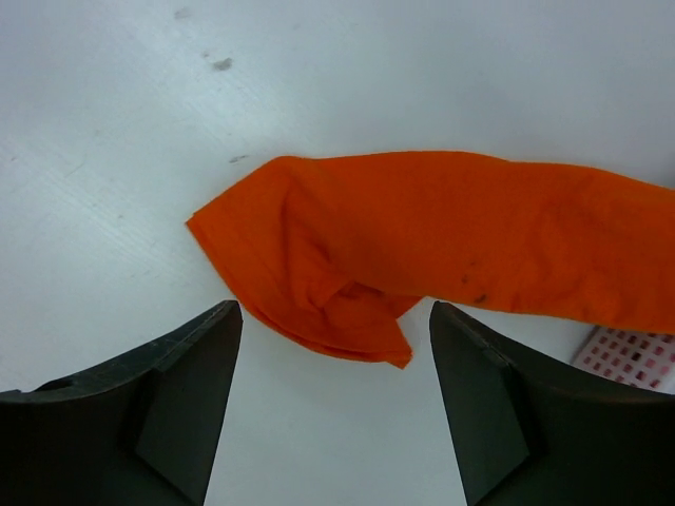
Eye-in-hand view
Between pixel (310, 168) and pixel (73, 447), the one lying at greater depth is pixel (310, 168).
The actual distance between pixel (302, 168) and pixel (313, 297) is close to 9.2 cm.
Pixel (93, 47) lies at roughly 25.0 cm from the camera.
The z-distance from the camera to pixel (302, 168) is 27.1 cm.
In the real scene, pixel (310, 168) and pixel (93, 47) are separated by 15.0 cm, point to point.
